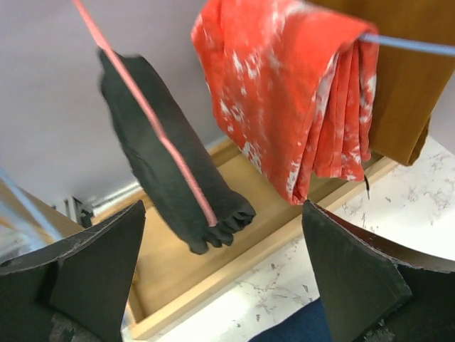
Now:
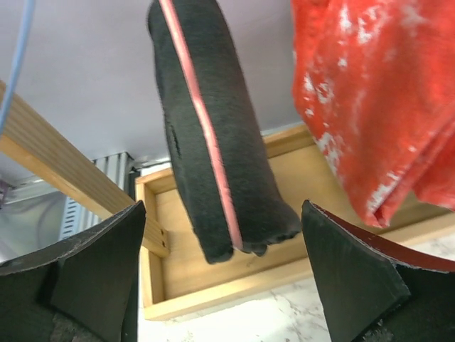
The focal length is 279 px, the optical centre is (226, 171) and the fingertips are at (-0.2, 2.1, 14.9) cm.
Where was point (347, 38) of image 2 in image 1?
[241, 74]
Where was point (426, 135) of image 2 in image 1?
[304, 133]
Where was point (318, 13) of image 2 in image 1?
[218, 57]
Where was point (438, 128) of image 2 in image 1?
[308, 128]
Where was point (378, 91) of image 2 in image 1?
[270, 108]
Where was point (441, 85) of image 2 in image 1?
[300, 102]
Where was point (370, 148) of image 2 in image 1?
[276, 148]
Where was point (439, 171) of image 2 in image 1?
[323, 154]
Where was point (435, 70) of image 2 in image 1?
[295, 94]
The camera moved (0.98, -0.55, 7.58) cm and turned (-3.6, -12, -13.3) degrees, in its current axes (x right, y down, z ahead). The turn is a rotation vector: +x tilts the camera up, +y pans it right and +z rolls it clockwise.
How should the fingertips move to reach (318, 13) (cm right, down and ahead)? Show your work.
In image 1: (218, 57)
Lens distortion: small
Corrected for the turn = (218, 57) rotated by (3.6, 12, 13.3) degrees = (307, 41)
Shift in y = 41 − 13 = 28 px
Pixels from centre = 41 − 171 = -130 px
Depth = (focal length × move down − pixels from centre × move ahead) ÷ shift = (279 × (-0.55) − (-130) × 7.58) ÷ 28 = (-153.45 − (-985.4)) ÷ 28 = 831.95 ÷ 28 = 29.7 cm
Right of the camera ≈ 9.9 cm
Down from the camera ≈ -17.0 cm
From the fingertips = (right, down, depth) − fingertips = (9.9, -17.0, 29.7) − (-0.2, 2.1, 14.9) = (10.1, -19.1, 14.8) cm
Is that point where the fingertips would close? no
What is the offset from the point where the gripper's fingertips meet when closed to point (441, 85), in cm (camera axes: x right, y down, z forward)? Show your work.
In image 1: (300, 102)
Lens distortion: small
Corrected for the turn = (300, 102) rotated by (3.6, 12, 13.3) degrees = (387, 104)
Shift in x = 387 − 441 = -54 px
Pixels from centre = 387 − 226 = 161 px
Depth = (focal length × move right − pixels from centre × move ahead) ÷ shift = (279 × 0.98 − 161 × 7.58) ÷ (-54) = (273.42 − 1220.38) ÷ (-54) = -946.96 ÷ (-54) = 17.5 cm
Right of the camera ≈ 13.7 cm
Down from the camera ≈ -5.5 cm
From the fingertips = (right, down, depth) − fingertips = (13.7, -5.5, 17.5) − (-0.2, 2.1, 14.9) = (13.9, -7.6, 2.6) cm
Is that point where the fingertips would close? no
